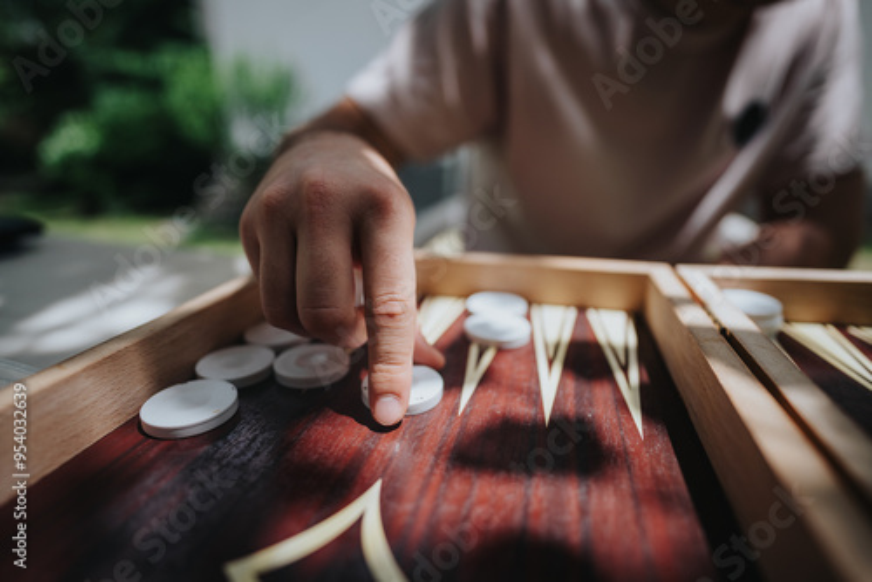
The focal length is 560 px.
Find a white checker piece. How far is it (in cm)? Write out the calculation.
Position in the image: (189, 408)
Endpoints: (140, 420), (238, 394)
Span in the image = √((238 - 140)² + (420 - 394)²) = 101 px
Actual span ≈ 3.2 cm
Distance from the camera = focal length × actual span / span in the image = 560 × 3.2 / 101 = 17.7 cm
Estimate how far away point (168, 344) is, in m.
0.193
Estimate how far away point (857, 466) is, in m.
0.125
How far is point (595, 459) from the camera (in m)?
0.165
